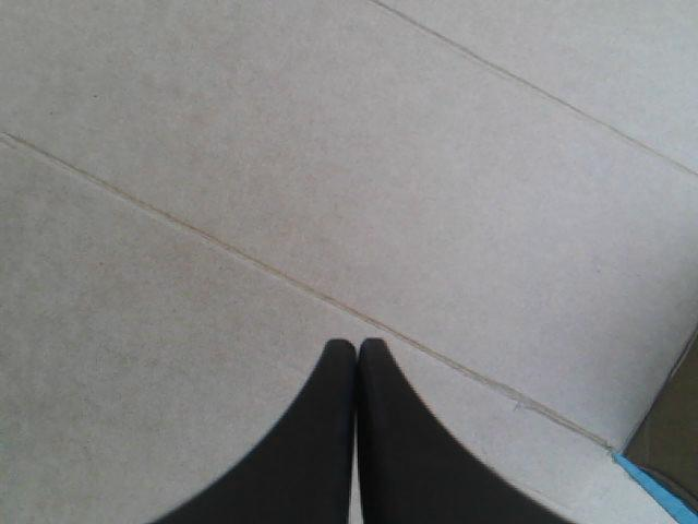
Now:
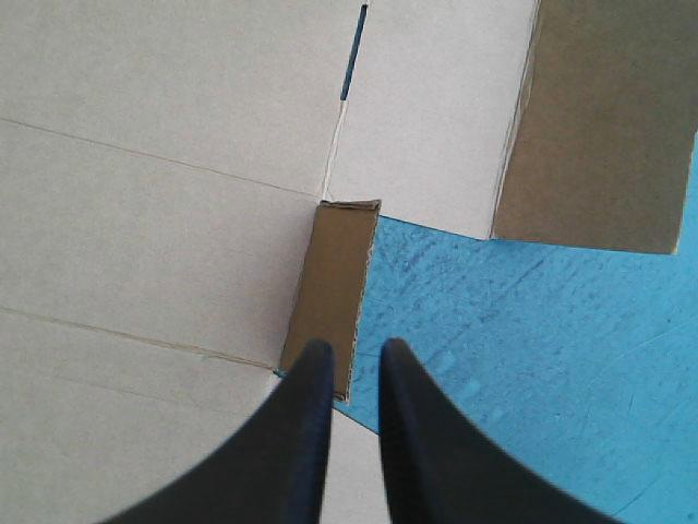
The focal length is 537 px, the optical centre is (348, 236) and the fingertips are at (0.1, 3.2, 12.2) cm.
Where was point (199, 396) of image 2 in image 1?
[496, 456]
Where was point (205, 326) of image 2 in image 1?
[532, 364]
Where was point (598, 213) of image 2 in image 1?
out of view
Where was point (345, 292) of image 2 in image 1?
out of view
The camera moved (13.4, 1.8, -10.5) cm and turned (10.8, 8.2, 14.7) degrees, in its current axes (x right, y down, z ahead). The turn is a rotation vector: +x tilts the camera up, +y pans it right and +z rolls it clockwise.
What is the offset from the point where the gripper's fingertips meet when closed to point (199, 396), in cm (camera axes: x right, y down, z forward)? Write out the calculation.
Same point in image 1: (496, 456)
Lens distortion: small
With the camera's turn undone = (496, 456) rotated by (-10.8, -8.2, -14.7) degrees = (493, 534)
Shift in x = 493 - 199 = 294 px
Pixels from centre = 493 - 348 = 145 px
Depth = (focal length · move right - pixels from centre · move ahead) / shift = (537 · 13.4 - 145 · (-10.5)) / 294 = (7195.8 - (-1522.5)) / 294 = 8718.3 / 294 = 29.7 cm
Right of the camera = (x - centre x) · depth / focal length = (199 - 348) · 29.7 / 537 = -8.2 cm
Down from the camera = (y - centre y) · depth / focal length = (396 - 236) · 29.7 / 537 = 8.8 cm
Offset = (right, down, depth) - fingertips = (-8.2, 8.8, 29.7) - (0.1, 3.2, 12.2) = (-8.3, 5.6, 17.5) cm
Between the fingers? no
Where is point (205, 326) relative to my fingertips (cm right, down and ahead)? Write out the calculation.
Same point in image 1: (532, 364)
Lens distortion: small
With the camera's turn undone = (532, 364) rotated by (-10.8, -8.2, -14.7) degrees = (497, 425)
Shift in x = 497 - 205 = 292 px
Pixels from centre = 497 - 348 = 149 px
Depth = (focal length · move right - pixels from centre · move ahead) / shift = (537 · 13.4 - 149 · (-10.5)) / 292 = (7195.8 - (-1564.5)) / 292 = 8760.3 / 292 = 30.0 cm
Right of the camera = (x - centre x) · depth / focal length = (205 - 348) · 30.0 / 537 = -8.0 cm
Down from the camera = (y - centre y) · depth / focal length = (326 - 236) · 30.0 / 537 = 5.0 cm
Offset = (right, down, depth) - fingertips = (-8.0, 5.0, 30.0) - (0.1, 3.2, 12.2) = (-8.1, 1.8, 17.8) cm
Between the fingers? no
